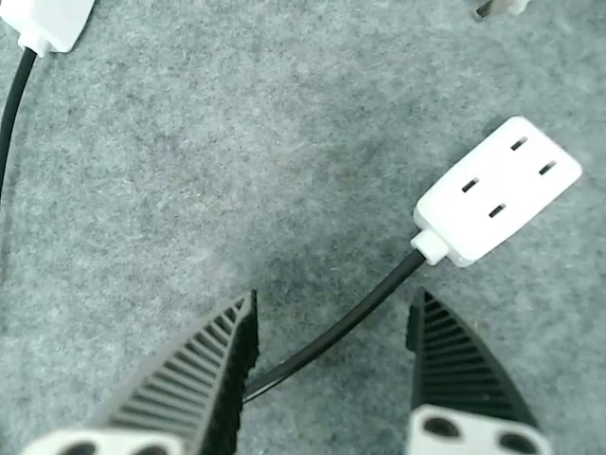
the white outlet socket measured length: 5 centimeters.
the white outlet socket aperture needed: 3 centimeters.
